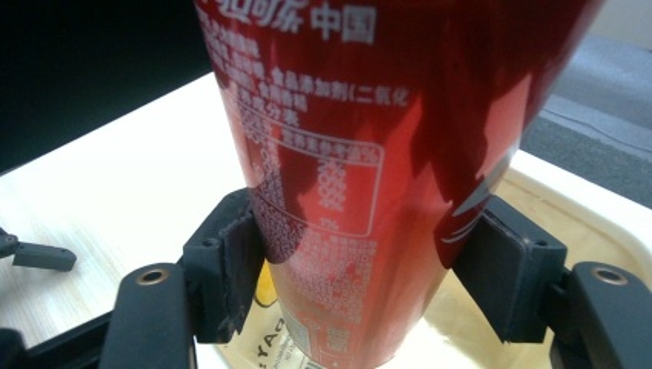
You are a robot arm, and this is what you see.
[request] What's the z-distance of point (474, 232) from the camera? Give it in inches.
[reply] I'd estimate 3.4 in.
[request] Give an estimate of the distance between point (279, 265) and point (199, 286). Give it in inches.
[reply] It comes to 0.7 in.
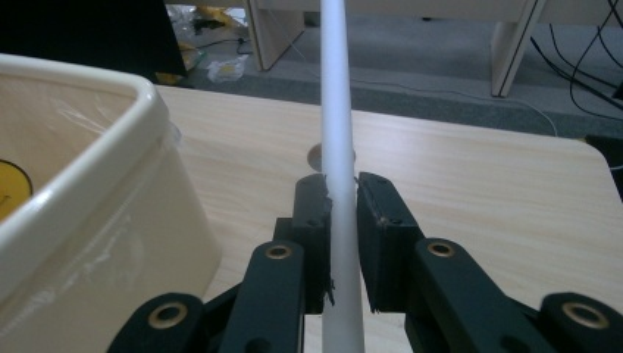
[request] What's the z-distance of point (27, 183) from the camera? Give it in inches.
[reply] I'd estimate 9.3 in.
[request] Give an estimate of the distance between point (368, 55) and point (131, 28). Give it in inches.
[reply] It comes to 46.1 in.
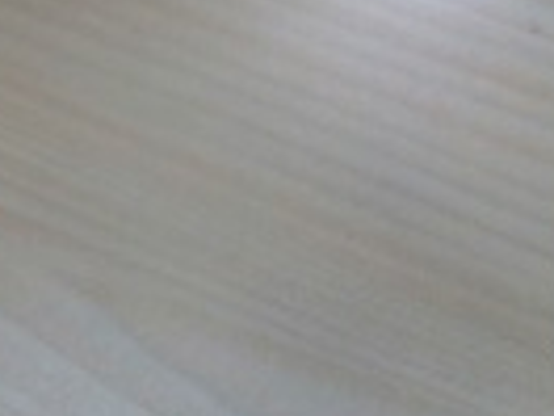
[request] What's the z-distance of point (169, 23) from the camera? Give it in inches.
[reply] I'd estimate 8.9 in.
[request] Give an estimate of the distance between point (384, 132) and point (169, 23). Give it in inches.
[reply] It comes to 2.3 in.
